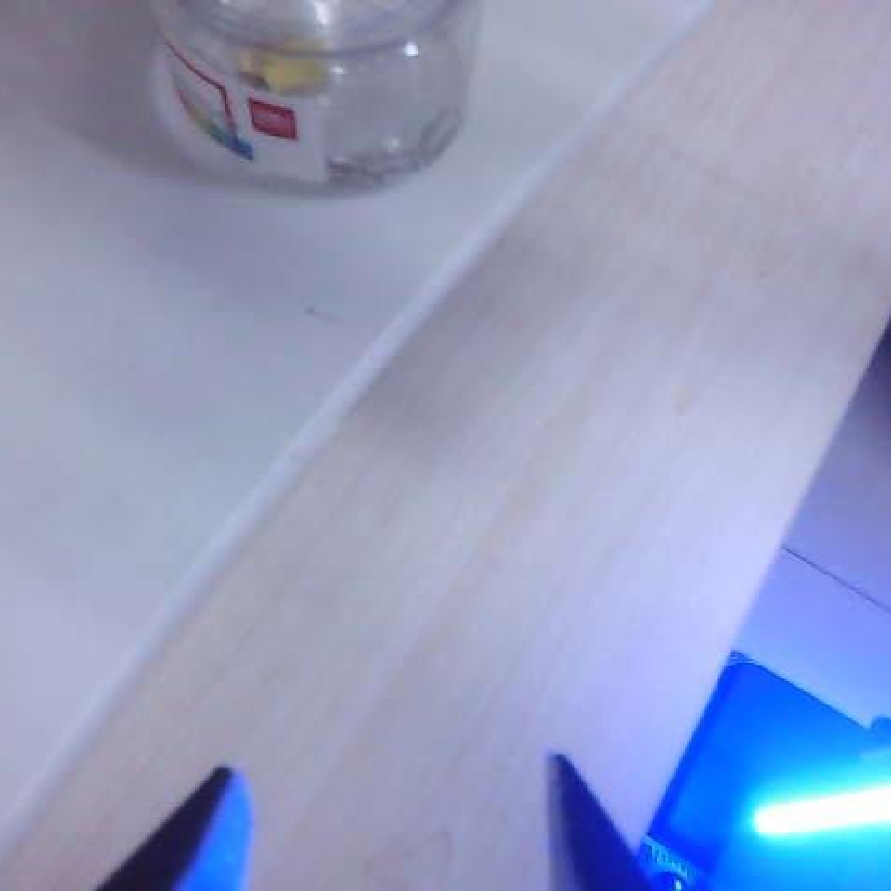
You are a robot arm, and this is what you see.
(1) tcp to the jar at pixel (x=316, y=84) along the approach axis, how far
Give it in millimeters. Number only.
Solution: 204
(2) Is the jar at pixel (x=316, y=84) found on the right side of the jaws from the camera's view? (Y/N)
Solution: N
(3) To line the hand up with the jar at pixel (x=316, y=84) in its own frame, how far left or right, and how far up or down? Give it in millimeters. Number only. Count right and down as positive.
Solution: (-40, -52)
